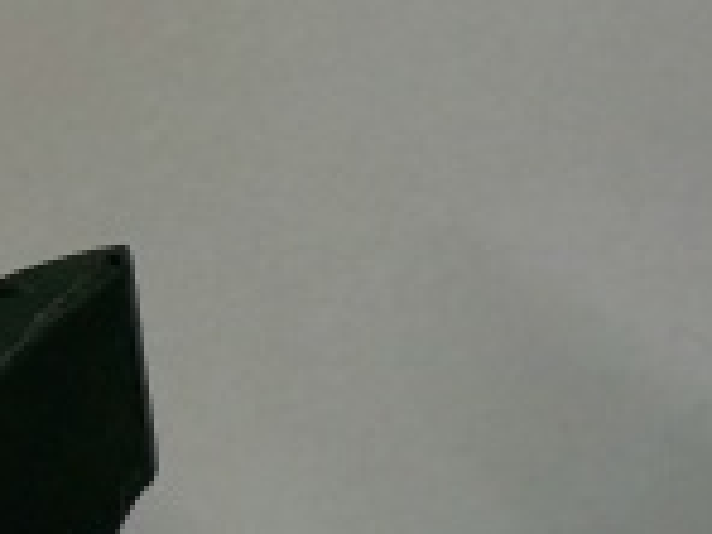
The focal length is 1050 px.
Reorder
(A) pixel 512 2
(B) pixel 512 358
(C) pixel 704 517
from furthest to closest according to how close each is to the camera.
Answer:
(A) pixel 512 2 > (B) pixel 512 358 > (C) pixel 704 517

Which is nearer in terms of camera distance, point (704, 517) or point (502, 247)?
point (704, 517)

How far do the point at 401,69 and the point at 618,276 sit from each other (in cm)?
6.2

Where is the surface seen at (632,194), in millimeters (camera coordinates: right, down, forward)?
(44, -11, 160)

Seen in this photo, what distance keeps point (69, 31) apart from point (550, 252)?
122 millimetres

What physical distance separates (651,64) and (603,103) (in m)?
0.011

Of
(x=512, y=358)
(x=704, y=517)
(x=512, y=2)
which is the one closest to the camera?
(x=704, y=517)

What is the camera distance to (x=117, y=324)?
0.093 meters

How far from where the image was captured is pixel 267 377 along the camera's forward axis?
0.165m

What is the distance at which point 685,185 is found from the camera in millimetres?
158

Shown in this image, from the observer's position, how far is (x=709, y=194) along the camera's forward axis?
0.511 feet

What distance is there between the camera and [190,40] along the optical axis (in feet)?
0.705

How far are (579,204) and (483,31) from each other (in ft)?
0.148

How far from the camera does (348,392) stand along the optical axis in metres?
0.159

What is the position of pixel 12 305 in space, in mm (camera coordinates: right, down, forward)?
(-26, 3, 87)

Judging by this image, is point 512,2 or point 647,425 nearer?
point 647,425

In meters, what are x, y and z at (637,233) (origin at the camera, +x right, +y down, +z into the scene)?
(0.043, -0.005, 0.156)

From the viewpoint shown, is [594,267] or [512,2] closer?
[594,267]

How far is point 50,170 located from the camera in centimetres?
20.6

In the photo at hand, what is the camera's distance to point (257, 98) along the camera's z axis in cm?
20.0

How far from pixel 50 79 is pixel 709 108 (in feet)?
0.432

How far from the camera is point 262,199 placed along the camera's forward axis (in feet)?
0.607

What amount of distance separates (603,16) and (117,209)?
0.093 m
